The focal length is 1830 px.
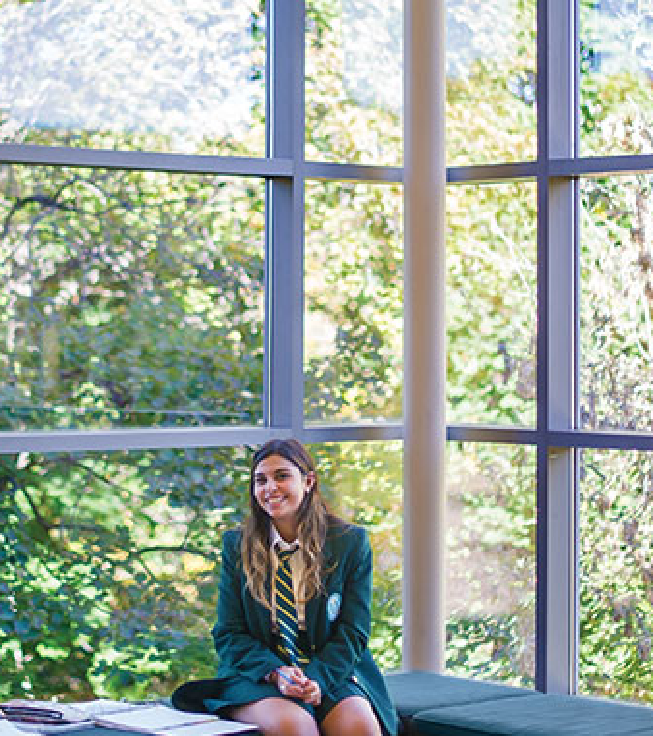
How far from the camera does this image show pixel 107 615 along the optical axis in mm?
5878

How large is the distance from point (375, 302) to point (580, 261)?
737 mm

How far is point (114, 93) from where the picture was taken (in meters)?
5.84

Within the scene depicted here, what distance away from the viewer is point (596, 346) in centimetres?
605

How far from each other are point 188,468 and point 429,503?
2.67 feet

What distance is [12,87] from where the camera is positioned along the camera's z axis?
5648mm

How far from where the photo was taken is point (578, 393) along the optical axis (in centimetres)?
610

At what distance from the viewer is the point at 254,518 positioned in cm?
549

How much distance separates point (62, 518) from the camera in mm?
5788

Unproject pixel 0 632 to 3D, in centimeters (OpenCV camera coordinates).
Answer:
(-101, 82, 568)

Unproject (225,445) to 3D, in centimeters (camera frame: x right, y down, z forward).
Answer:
(-33, 25, 602)

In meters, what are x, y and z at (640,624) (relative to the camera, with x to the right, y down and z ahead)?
(1.01, 0.82, 5.95)

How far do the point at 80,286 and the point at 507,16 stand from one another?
173cm

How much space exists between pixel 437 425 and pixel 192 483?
84 centimetres

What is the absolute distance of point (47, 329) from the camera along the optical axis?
573 cm

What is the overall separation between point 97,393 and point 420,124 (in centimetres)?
141

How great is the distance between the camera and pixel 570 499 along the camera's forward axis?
239 inches

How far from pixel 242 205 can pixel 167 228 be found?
0.30 meters
